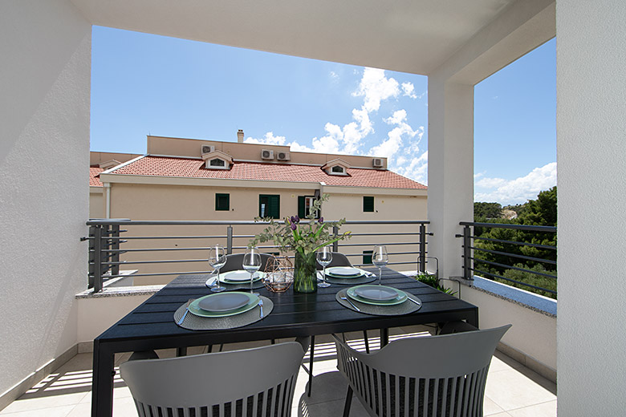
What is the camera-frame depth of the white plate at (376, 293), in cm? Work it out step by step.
Edges: (355, 293), (398, 293)
Physical size across the line of sight ≈ 21.9 cm
Size in pixels = 398 − 355 = 43 px
Focal length ≈ 270 px
Distance = focal length × physical size ÷ size in pixels = 270 × 21.9 ÷ 43 = 137.5 cm
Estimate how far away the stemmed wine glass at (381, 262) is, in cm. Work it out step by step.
Edges: (380, 245), (380, 284)
Physical size across the line of sight ≈ 21.6 cm
Size in pixels = 284 − 245 = 39 px
Distance = focal length × physical size ÷ size in pixels = 270 × 21.6 ÷ 39 = 149.5 cm
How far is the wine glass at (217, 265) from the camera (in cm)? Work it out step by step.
Edges: (217, 244), (217, 292)
Physical size across the line of sight ≈ 25.9 cm
Size in pixels = 292 − 244 = 48 px
Distance = focal length × physical size ÷ size in pixels = 270 × 25.9 ÷ 48 = 145.7 cm
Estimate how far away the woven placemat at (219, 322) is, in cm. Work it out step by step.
Edges: (173, 315), (272, 310)
Physical size across the line of sight ≈ 40.0 cm
Size in pixels = √((272 − 173)² + (315 − 310)²) = 99 px
Distance = focal length × physical size ÷ size in pixels = 270 × 40.0 ÷ 99 = 109.1 cm
